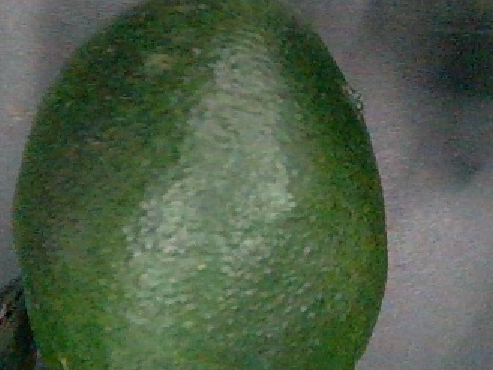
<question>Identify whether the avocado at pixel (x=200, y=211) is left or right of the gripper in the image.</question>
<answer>left</answer>
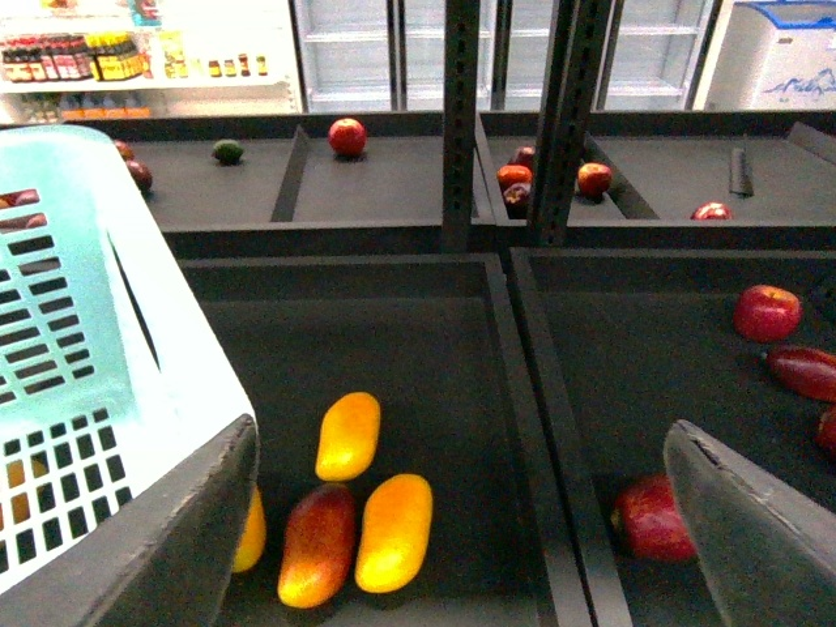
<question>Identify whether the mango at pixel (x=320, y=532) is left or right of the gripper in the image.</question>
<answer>left</answer>
